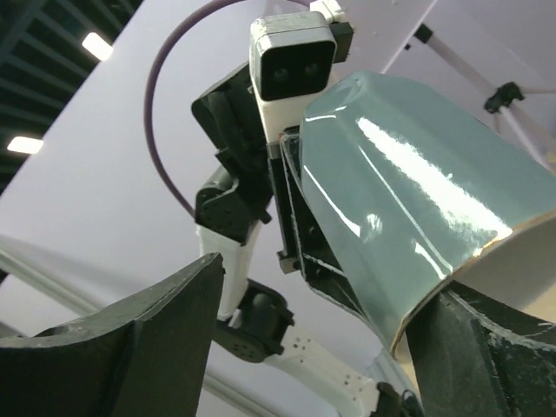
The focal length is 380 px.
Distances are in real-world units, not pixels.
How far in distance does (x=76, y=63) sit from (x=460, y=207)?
2.945 metres

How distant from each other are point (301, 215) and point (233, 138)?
0.103 m

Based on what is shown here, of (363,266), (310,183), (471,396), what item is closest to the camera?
(471,396)

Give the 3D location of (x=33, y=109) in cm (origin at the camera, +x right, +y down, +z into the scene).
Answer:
(-152.4, -62.2, 248.9)

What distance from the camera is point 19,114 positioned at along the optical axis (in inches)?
94.44

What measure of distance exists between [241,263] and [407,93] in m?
0.311

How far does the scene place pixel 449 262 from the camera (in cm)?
10.0

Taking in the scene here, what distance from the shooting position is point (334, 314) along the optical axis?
89.8cm

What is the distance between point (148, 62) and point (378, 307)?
2.741 ft

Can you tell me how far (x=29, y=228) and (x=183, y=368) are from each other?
0.910 m

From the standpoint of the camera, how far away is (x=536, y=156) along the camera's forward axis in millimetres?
564

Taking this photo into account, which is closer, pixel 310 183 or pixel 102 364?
pixel 102 364

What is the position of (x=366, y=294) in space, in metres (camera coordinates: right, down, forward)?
(0.031, 0.030, 0.130)

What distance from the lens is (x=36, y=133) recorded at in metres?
2.608

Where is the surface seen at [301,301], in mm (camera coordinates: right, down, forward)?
(58, 222, 891)

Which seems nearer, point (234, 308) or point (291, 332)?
point (234, 308)

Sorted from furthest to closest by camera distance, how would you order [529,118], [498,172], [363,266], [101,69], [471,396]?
[101,69] > [529,118] > [363,266] > [498,172] > [471,396]

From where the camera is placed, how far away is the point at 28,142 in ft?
8.502

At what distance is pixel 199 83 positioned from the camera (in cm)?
83.7

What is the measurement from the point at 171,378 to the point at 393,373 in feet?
2.706

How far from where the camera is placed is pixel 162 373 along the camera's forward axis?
0.097 metres

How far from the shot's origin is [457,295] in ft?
0.325

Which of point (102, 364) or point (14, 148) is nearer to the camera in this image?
point (102, 364)
